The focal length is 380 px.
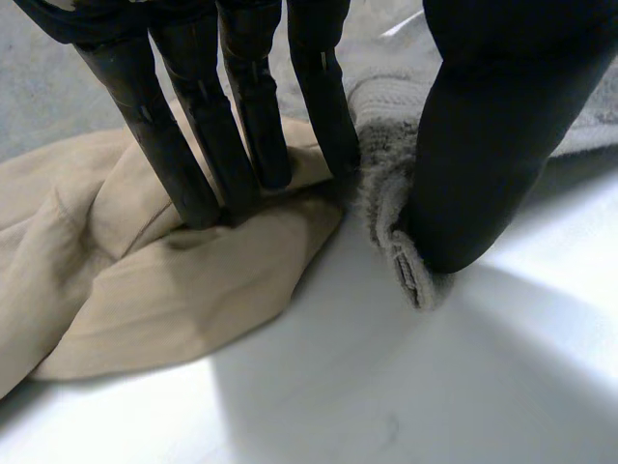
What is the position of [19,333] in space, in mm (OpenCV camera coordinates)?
(-109, 37, 141)

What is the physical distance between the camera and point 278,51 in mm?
588

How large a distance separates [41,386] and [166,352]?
6.0 cm

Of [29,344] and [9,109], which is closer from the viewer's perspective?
[29,344]

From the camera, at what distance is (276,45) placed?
1.916 ft

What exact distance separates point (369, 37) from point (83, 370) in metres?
0.652

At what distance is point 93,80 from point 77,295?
1.586 ft

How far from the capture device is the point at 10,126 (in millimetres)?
501

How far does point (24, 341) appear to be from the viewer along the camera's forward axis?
142 mm

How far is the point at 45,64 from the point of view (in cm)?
49.3

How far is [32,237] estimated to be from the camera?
5.76 inches

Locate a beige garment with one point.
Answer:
(173,290)

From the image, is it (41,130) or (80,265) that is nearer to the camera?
(80,265)

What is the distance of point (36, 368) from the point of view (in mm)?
150

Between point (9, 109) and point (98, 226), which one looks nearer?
point (98, 226)

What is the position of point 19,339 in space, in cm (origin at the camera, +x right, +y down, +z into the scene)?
(-10.9, 3.9, 14.1)

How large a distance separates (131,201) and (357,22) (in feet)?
1.968

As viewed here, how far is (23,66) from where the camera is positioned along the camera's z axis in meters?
0.486
